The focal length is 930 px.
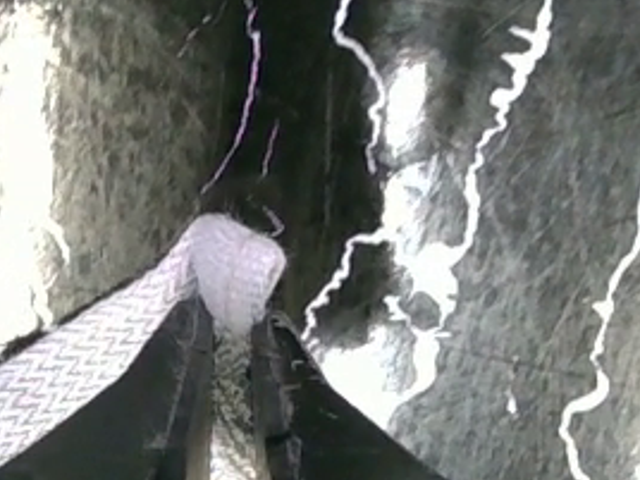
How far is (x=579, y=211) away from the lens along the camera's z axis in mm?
148

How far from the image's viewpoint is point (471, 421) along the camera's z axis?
0.162 m

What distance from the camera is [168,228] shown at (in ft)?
0.478

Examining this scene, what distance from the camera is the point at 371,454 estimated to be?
0.087m

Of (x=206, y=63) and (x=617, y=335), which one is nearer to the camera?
(x=206, y=63)

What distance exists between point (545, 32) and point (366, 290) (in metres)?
0.048

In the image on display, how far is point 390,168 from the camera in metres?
0.144

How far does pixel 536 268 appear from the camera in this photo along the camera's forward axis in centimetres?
15.2

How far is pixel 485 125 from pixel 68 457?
0.085 metres

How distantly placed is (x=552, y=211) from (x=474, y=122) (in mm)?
19

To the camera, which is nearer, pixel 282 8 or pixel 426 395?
pixel 282 8

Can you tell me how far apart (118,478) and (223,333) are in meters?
0.076

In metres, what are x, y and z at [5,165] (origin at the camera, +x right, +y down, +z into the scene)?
(-0.049, -0.011, 0.141)

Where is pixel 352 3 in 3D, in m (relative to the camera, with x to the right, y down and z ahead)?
(0.004, -0.034, 0.134)

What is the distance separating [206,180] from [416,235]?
3.4 cm

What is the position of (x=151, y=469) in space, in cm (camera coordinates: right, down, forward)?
(-1.5, 2.1, 8.5)

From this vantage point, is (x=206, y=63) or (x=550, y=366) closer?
(x=206, y=63)

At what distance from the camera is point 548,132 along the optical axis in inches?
5.64

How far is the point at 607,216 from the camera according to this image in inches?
5.87

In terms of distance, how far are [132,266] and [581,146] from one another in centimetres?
7.2

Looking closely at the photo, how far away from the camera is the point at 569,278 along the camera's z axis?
153mm

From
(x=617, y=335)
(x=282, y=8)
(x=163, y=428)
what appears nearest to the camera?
(x=163, y=428)

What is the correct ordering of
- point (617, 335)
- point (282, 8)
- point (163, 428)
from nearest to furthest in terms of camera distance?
point (163, 428) < point (282, 8) < point (617, 335)
